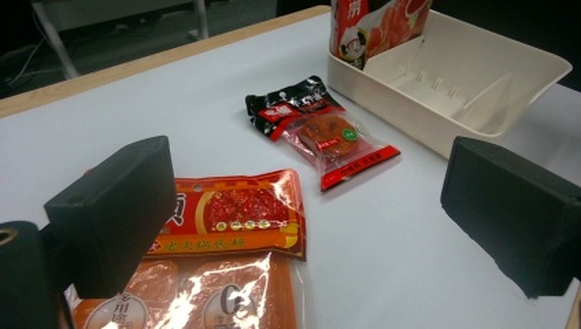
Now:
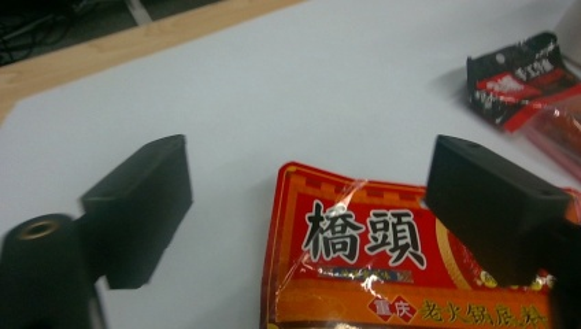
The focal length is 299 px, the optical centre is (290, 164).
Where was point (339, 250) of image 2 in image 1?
hidden
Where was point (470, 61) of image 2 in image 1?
[253, 97]
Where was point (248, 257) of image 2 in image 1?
hidden
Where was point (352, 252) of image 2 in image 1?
hidden
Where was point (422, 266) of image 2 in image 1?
[179, 224]
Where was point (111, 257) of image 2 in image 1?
on the gripper
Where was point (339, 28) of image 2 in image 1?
[180, 83]
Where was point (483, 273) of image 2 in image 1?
[219, 223]
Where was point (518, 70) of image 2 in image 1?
[294, 101]
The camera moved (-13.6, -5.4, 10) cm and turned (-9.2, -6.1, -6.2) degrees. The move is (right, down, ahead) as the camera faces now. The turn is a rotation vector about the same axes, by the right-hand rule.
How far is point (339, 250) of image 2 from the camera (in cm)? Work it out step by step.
Match in image 1: hidden, so can't triangulate
Depth by eye ≈ 15.9 cm
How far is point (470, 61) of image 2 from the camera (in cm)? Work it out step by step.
Match in image 1: (253, 97)
Lens distortion: small
With the camera's turn undone = (253, 97) rotated by (9.2, 6.1, 6.2) degrees = (294, 43)
Parallax in x = 294 − 470 = -176 px
Pixels from centre = 294 − 290 = 4 px
Depth = (focal length × move right − pixels from centre × move ahead) ÷ parallax = (299 × (-13.6) − 4 × 10) ÷ (-176) = (-4066.4 − 40) ÷ (-176) = -4106.4 ÷ (-176) = 23.3 cm
